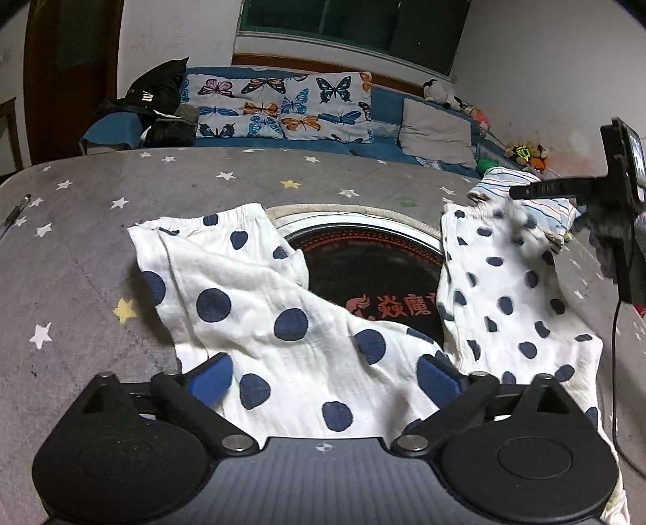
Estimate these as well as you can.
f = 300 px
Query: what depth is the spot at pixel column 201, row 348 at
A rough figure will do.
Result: About 16 cm
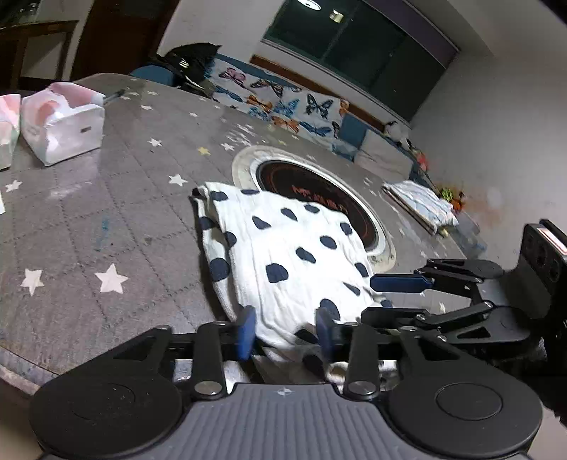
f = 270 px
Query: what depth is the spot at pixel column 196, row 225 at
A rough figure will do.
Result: About 24 cm
